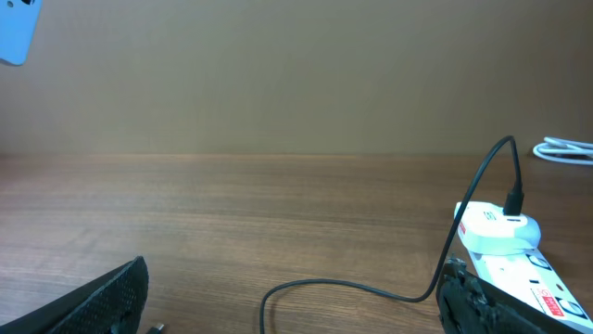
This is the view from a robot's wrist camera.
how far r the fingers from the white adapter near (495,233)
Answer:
291mm
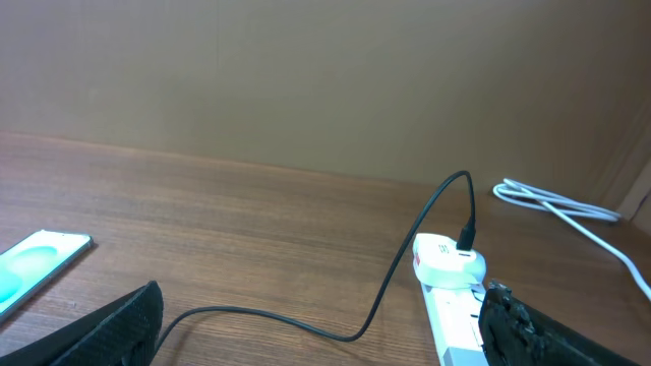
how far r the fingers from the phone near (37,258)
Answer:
386mm
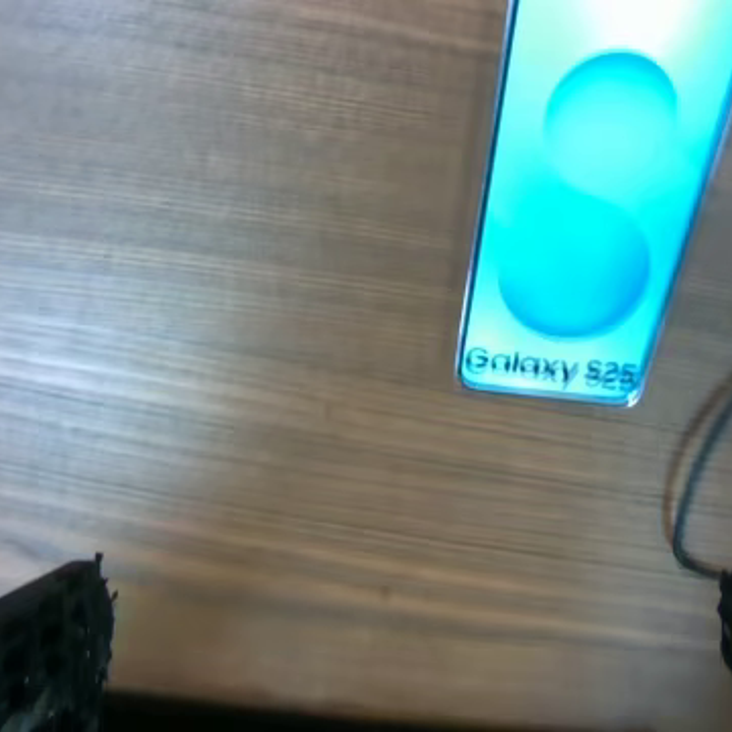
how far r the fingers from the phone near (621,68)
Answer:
165mm
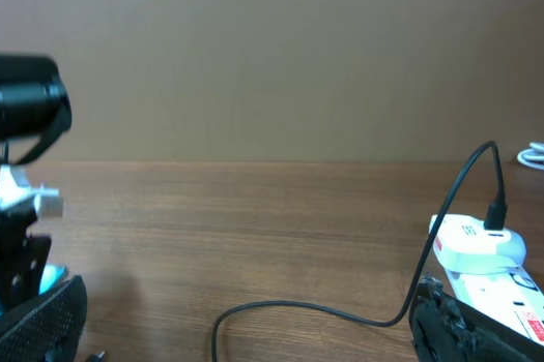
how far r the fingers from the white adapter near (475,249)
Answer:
291mm
